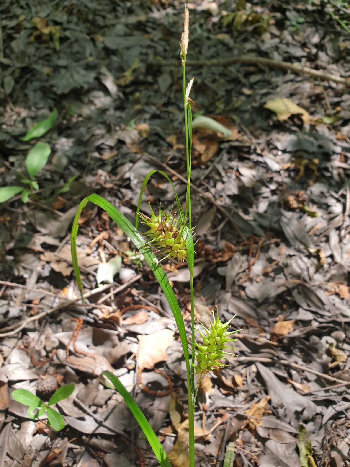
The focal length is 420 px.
The width across the small green seedling at pixel <44, 406> works out to 33mm.
The breadth of the fallen twig at pixel <100, 420> is about 3mm.
Taking depth into account, the fallen twig at pixel <100, 420> and the small green seedling at pixel <44, 406> are 36mm apart.
